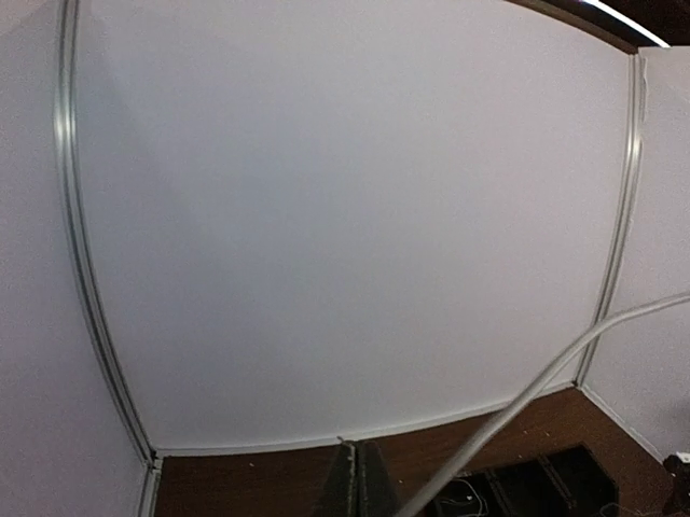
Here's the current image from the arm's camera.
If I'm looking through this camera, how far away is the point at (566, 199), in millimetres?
Roughly 717 millimetres.
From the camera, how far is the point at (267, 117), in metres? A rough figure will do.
Roughly 0.52 metres.
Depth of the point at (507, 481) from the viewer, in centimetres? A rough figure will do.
Roughly 59 centimetres.
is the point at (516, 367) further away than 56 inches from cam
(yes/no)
No.
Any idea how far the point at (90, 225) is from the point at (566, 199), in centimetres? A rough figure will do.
Roughly 96 centimetres.
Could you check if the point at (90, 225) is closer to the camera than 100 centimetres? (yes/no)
Yes.
